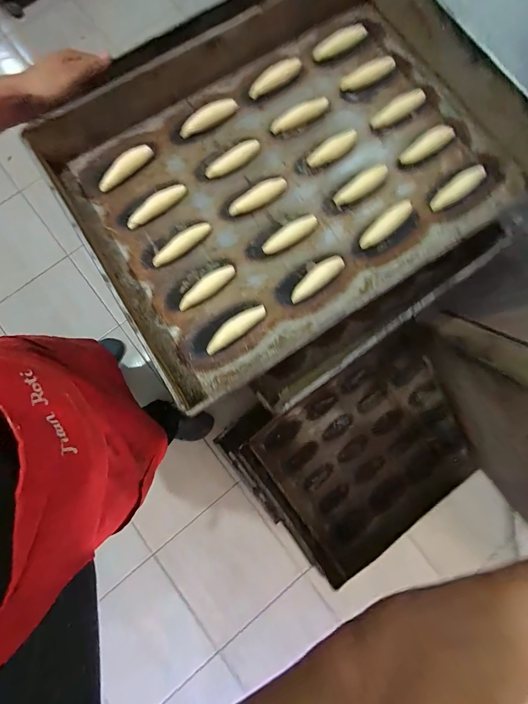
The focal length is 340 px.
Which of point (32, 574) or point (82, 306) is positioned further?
point (82, 306)

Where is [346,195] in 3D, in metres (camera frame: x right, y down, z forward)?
(0.098, -0.191, 0.407)

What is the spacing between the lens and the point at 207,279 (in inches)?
14.95

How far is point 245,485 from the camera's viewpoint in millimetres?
1371

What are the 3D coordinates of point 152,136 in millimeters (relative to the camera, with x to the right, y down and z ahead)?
(-142, -276, 400)

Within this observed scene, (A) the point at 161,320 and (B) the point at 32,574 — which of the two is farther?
(A) the point at 161,320

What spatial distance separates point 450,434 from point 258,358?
2.314 feet

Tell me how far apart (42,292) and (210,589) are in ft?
5.148

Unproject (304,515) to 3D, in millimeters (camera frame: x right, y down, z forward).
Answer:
(89, 376, 869)

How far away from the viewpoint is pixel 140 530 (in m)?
1.356

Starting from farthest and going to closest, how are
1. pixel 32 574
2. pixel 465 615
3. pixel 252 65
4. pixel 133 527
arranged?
pixel 133 527 > pixel 252 65 > pixel 465 615 > pixel 32 574

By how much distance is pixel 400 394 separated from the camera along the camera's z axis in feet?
3.000

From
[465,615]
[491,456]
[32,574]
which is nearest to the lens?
[32,574]

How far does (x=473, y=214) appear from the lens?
0.418 m

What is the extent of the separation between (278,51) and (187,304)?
0.366 meters

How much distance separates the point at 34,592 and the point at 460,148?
609mm

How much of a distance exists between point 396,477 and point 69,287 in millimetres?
1398

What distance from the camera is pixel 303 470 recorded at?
893 mm

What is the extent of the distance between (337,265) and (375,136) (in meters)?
0.187

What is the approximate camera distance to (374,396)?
0.911m

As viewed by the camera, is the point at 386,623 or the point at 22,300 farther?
the point at 22,300

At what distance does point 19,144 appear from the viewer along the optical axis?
1446mm

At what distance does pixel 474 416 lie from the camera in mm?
884
